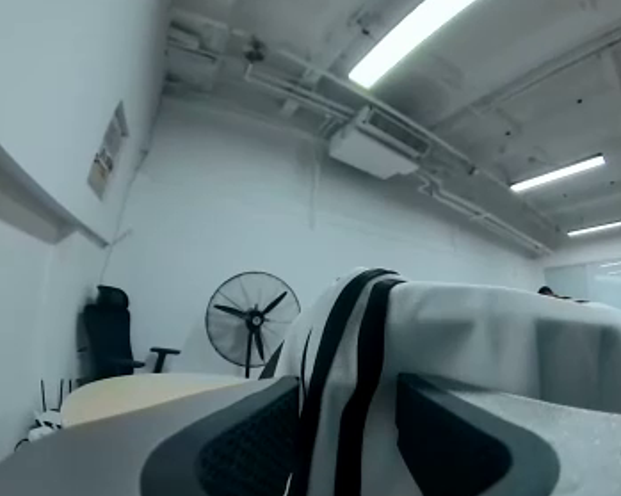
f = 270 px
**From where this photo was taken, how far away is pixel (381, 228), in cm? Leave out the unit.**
339.0

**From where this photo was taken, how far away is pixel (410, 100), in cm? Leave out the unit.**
272.4

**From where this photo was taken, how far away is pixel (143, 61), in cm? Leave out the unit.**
153.1

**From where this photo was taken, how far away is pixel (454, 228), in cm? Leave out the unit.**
415.8

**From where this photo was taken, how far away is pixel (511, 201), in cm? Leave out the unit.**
444.9

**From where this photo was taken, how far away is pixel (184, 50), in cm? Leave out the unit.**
193.9

